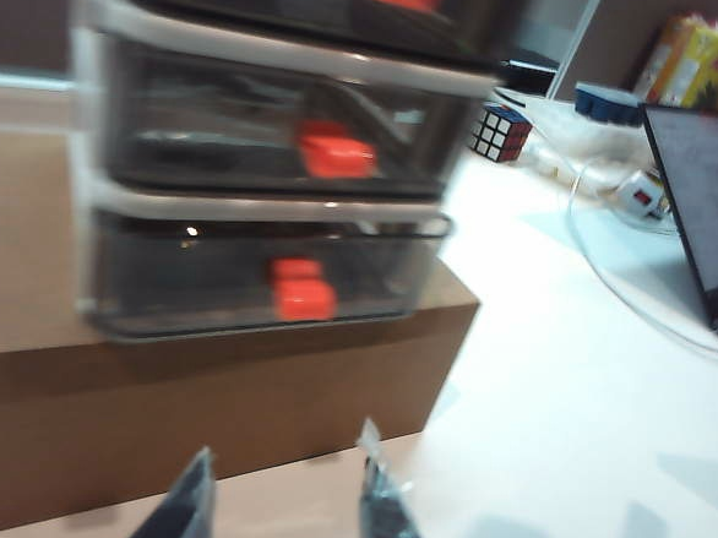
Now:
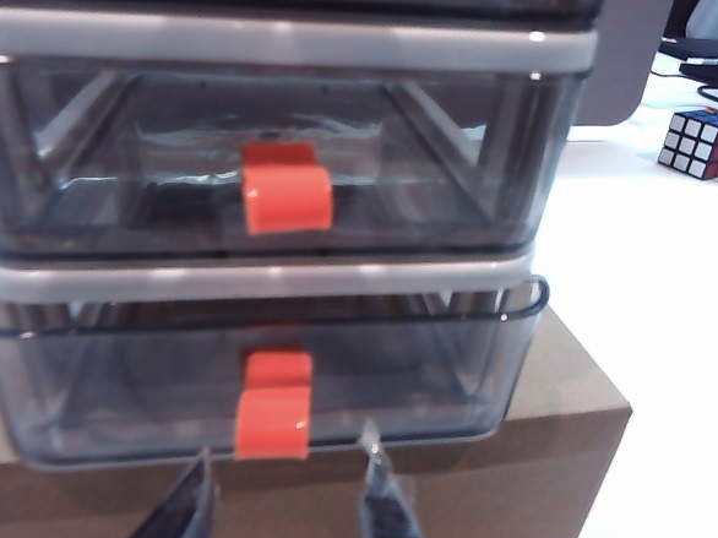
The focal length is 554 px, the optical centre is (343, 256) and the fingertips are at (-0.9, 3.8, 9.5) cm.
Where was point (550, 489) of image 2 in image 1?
[431, 357]
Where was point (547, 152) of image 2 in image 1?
[458, 142]
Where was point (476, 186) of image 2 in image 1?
[410, 158]
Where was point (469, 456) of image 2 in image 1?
[388, 335]
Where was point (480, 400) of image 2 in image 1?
[405, 293]
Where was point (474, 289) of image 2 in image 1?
[411, 221]
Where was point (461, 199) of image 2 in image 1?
[400, 164]
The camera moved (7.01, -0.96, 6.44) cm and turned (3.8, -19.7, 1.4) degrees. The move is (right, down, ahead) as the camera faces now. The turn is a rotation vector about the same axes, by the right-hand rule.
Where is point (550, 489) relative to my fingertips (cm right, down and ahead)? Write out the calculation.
Match in image 1: (431, 357)
Lens distortion: small
Without the rotation = (431, 357) rotated by (-3.8, 19.7, -1.4) degrees = (653, 406)
Shift in x = 653 - 550 = 103 px
Pixels from centre = 653 - 343 = 310 px
Depth = (focal length · move right - pixels from centre · move ahead) / shift = (554 · 7.01 - 310 · 6.44) / 103 = (3883.54 - 1996.4) / 103 = 1887.14 / 103 = 18.3 cm
Right of the camera = (x - centre x) · depth / focal length = (550 - 343) · 18.3 / 554 = 6.8 cm
Down from the camera = (y - centre y) · depth / focal length = (489 - 256) · 18.3 / 554 = 7.7 cm
From the fingertips = (right, down, depth) - fingertips = (6.8, 7.7, 18.3) - (-0.9, 3.8, 9.5) = (7.7, 3.9, 8.8) cm
Between the fingers? no
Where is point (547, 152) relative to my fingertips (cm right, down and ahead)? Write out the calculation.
Match in image 1: (458, 142)
Lens distortion: small
Without the rotation = (458, 142) rotated by (-3.8, 19.7, -1.4) degrees = (675, 161)
Shift in x = 675 - 547 = 128 px
Pixels from centre = 675 - 343 = 332 px
Depth = (focal length · move right - pixels from centre · move ahead) / shift = (554 · 7.01 - 332 · 6.44) / 128 = (3883.54 - 2138.08) / 128 = 1745.46 / 128 = 13.6 cm
Right of the camera = (x - centre x) · depth / focal length = (547 - 343) · 13.6 / 554 = 5.0 cm
Down from the camera = (y - centre y) · depth / focal length = (152 - 256) · 13.6 / 554 = -2.6 cm
From the fingertips = (right, down, depth) - fingertips = (5.0, -2.6, 13.6) - (-0.9, 3.8, 9.5) = (5.9, -6.4, 4.1) cm
Between the fingers? no
